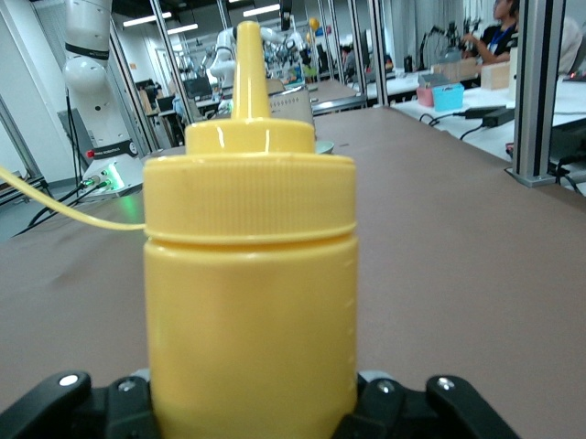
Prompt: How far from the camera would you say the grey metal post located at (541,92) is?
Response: Roughly 548 mm from the viewpoint.

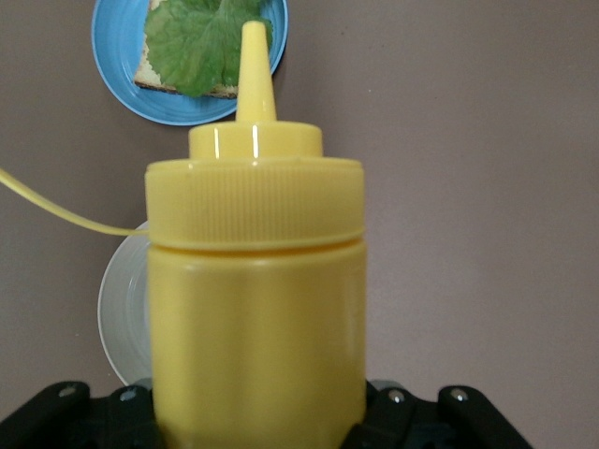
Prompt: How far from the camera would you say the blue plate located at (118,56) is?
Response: Roughly 371 mm from the viewpoint.

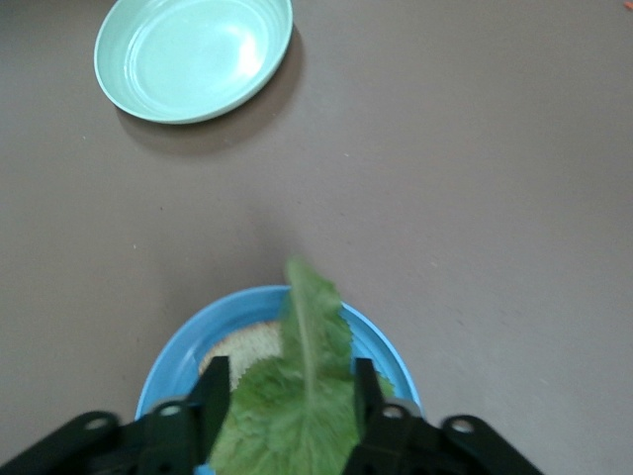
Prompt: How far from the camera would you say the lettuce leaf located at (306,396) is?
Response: Roughly 247 mm from the viewpoint.

